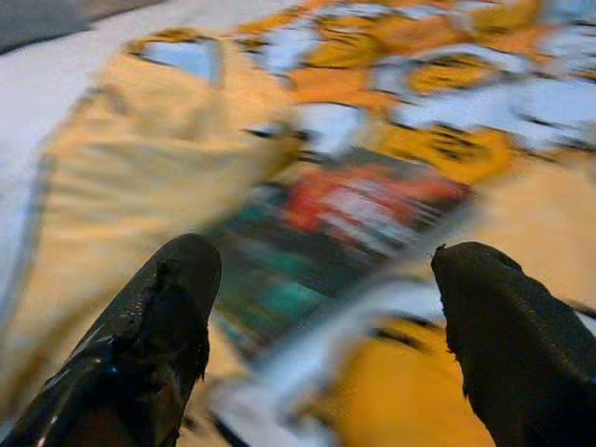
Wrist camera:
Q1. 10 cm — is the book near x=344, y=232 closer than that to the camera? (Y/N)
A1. N

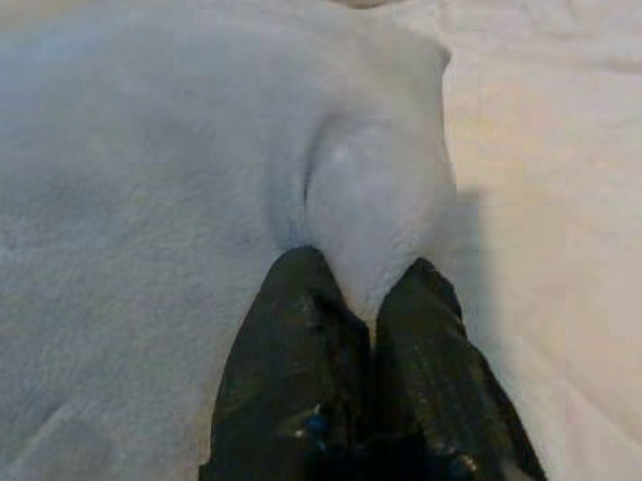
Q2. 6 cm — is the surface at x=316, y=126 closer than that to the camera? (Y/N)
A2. N

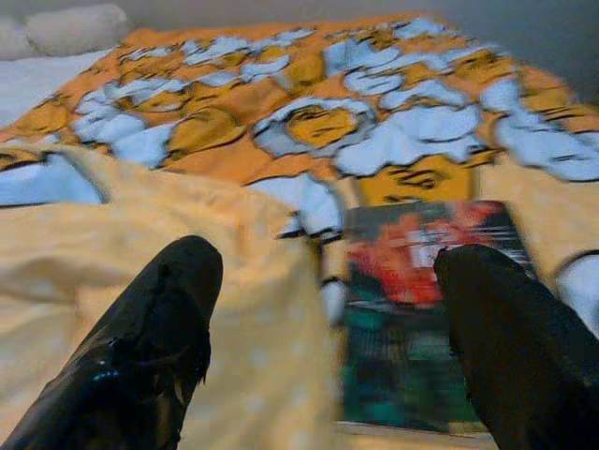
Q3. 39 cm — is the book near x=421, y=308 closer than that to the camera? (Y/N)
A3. Y

